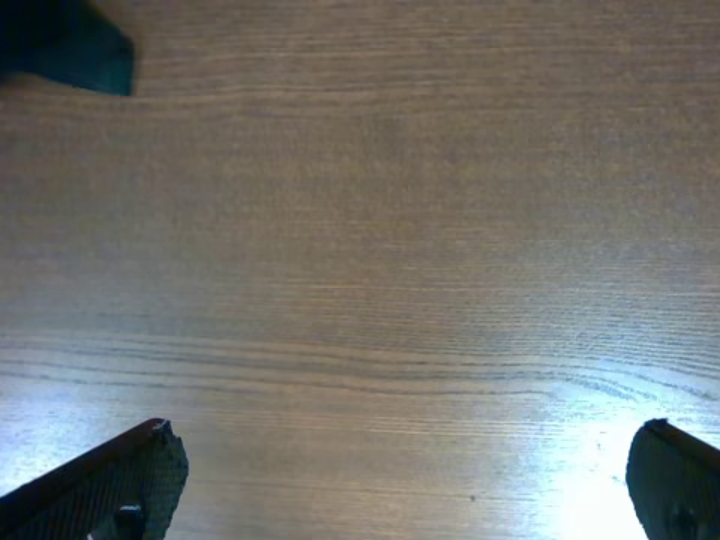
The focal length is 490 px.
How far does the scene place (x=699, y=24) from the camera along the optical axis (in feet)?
0.782

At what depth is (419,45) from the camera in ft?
0.869

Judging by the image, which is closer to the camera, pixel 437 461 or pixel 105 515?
pixel 105 515

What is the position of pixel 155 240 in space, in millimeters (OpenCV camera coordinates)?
(-126, -18, 314)

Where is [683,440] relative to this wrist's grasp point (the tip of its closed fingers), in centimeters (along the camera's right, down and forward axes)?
(4.5, -0.6, -1.8)

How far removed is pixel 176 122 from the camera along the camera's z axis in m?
0.297

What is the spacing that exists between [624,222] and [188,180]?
25.8 centimetres

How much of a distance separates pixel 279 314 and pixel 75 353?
0.474ft

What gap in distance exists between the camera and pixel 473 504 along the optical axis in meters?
0.314

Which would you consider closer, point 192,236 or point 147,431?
point 147,431

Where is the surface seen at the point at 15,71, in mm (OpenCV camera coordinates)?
(-204, -119, 307)

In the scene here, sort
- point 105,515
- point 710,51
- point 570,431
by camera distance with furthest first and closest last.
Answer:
point 570,431, point 710,51, point 105,515

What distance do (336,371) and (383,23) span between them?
0.206 metres

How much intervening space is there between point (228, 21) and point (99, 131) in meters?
0.103

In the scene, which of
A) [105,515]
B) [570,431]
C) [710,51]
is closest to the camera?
[105,515]

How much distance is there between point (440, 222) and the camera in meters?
0.282

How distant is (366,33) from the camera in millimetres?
268

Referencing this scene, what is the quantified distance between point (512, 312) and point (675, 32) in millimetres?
175

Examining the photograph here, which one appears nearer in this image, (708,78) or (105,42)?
(708,78)

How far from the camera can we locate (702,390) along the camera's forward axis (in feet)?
0.900

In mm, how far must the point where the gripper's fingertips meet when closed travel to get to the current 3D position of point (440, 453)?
236

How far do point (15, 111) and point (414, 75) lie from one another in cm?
24.3

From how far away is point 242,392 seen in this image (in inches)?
12.79

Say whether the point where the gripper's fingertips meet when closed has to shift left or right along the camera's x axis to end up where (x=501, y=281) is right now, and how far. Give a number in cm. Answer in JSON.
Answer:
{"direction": "right", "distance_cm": 7.6}

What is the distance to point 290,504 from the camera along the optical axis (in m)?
0.336

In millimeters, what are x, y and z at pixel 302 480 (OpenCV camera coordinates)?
(-38, 142, 331)

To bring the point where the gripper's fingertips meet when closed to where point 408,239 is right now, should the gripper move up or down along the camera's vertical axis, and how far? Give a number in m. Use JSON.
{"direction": "up", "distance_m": 0.053}
